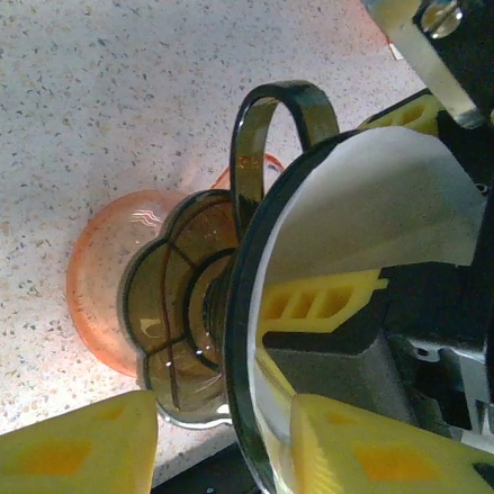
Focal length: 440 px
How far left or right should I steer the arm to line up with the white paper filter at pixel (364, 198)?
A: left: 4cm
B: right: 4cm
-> B: right: 4cm
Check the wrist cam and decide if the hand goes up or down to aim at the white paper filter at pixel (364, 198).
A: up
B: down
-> A: up
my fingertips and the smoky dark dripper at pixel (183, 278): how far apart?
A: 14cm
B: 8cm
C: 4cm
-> B: 8cm
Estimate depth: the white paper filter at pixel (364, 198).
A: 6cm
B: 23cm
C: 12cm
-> C: 12cm
